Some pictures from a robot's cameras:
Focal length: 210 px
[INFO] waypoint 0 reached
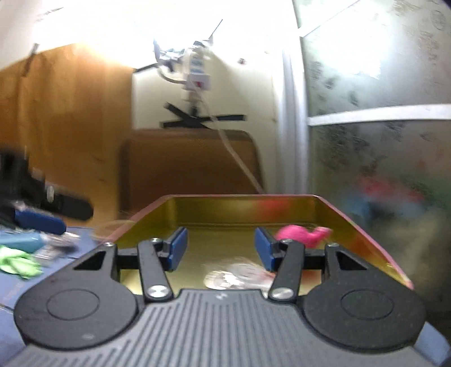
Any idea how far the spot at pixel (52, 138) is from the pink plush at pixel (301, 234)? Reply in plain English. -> 65.1 cm or so.
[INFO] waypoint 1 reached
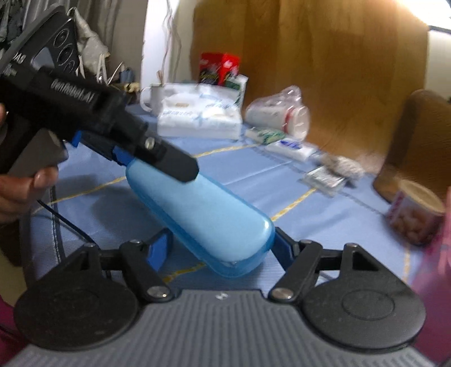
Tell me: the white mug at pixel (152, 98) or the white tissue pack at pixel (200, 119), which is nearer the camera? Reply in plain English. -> The white tissue pack is closer.
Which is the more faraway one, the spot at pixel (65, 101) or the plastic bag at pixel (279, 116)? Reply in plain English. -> The more distant is the plastic bag at pixel (279, 116).
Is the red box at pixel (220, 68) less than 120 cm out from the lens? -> yes
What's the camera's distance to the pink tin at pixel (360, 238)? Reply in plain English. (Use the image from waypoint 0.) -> It's roughly 21.1 cm from the lens.
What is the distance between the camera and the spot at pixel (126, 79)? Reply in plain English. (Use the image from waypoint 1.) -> It's 74.1 cm away.
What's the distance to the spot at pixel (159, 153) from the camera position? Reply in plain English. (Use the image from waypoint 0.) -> Depth: 50.2 cm.
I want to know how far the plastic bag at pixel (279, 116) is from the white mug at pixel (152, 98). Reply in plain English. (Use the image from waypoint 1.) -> Looks like 32.1 cm.
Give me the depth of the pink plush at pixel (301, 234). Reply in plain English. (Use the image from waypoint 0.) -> I'd estimate 26.5 cm.
